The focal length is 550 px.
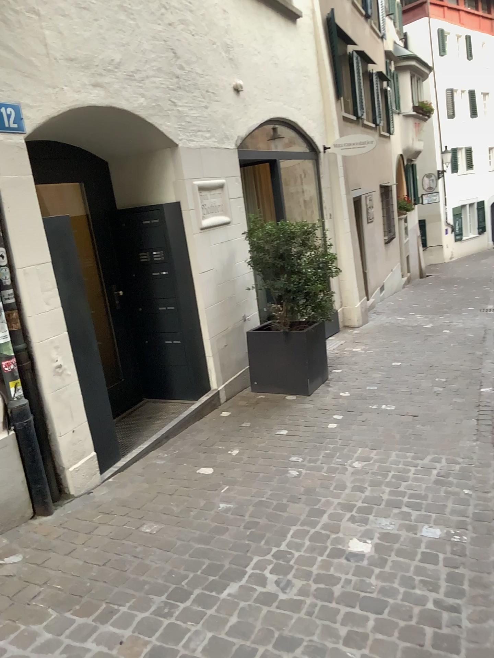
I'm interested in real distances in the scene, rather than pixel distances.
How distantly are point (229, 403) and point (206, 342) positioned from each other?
0.60 meters

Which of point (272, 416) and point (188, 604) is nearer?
point (188, 604)

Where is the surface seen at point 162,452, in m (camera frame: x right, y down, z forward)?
(-0.62, 0.90, 3.95)

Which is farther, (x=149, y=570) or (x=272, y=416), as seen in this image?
(x=272, y=416)

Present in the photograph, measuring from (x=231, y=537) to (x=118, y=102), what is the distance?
289cm

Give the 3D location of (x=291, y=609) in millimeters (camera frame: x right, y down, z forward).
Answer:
(171, 1129, 2191)

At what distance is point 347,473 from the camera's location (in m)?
3.38

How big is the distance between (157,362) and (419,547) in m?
2.88

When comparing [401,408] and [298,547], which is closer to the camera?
[298,547]

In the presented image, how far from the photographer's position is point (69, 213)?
11.9 ft

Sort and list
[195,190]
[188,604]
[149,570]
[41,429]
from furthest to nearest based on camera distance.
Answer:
[195,190] > [41,429] > [149,570] > [188,604]

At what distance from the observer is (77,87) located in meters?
3.41

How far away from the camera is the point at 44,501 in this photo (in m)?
3.10

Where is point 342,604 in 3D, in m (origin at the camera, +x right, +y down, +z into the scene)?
(0.38, 1.11, 2.20)

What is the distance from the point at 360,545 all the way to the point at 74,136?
3320mm

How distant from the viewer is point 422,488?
10.2ft

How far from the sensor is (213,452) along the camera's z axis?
388 cm

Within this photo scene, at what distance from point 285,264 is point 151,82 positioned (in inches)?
72.1

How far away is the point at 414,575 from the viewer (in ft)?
7.70

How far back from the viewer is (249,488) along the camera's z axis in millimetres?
3275

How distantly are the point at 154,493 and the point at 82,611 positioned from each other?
3.49 ft

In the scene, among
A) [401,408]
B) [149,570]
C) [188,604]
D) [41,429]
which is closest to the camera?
[188,604]

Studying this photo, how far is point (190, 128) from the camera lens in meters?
4.63
